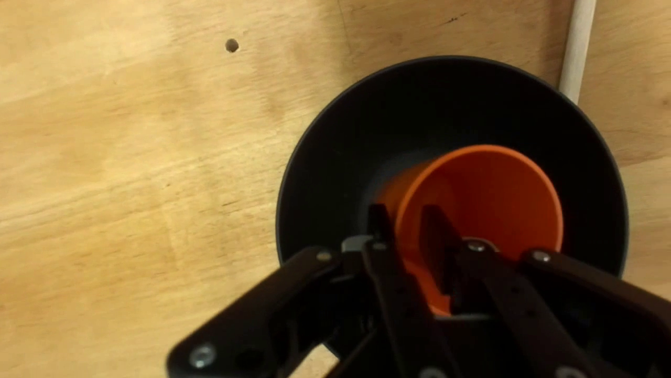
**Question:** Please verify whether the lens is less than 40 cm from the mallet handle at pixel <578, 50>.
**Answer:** Yes.

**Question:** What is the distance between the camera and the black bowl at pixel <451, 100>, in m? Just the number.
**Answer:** 0.215

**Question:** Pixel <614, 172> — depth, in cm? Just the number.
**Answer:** 17.9

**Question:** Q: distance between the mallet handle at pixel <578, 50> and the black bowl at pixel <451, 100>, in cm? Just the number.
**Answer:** 9.0

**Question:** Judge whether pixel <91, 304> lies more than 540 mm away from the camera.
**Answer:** No.

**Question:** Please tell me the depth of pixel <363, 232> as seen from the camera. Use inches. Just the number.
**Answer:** 10.0

